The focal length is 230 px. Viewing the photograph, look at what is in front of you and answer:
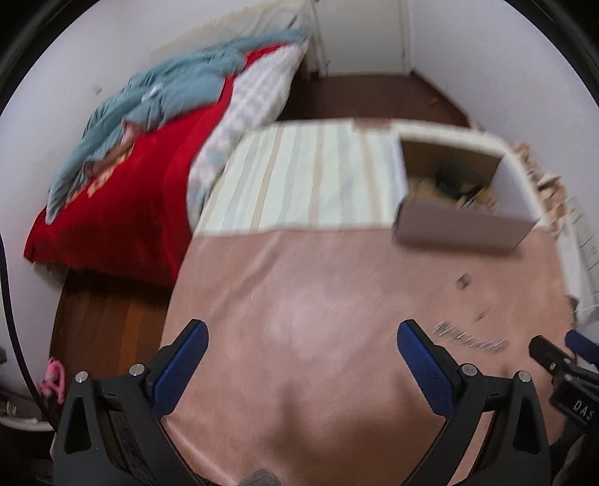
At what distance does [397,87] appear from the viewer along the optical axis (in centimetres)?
144.8

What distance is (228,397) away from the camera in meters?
0.199

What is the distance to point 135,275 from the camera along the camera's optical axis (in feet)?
1.863

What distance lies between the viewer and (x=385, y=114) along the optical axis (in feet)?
3.968

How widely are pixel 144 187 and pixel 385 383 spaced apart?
48.3cm

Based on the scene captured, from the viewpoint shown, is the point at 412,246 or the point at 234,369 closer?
the point at 234,369

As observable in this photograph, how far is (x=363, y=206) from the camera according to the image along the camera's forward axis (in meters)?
0.289

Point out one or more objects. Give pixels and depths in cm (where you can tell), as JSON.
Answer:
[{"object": "red blanket", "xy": [124, 194], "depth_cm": 36.5}, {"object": "box", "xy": [461, 198], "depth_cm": 25.7}, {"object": "bracelet", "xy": [470, 338]}, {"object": "earrings", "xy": [463, 280], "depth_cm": 21.3}, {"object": "striped cloth", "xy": [307, 180], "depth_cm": 33.2}]

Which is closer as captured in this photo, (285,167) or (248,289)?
(248,289)

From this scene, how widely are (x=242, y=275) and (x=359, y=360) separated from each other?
0.542ft

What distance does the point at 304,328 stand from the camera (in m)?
0.225

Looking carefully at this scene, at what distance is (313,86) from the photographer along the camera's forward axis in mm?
1639

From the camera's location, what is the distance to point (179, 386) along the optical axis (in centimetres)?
7.1

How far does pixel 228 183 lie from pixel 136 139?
0.500 m

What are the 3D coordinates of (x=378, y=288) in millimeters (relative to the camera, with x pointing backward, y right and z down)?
(-231, 81, 37)

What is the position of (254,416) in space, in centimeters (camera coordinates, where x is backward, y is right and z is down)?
(-18.5, -4.7, 16.4)

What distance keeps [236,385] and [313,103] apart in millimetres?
1750

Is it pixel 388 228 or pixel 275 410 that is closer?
pixel 275 410
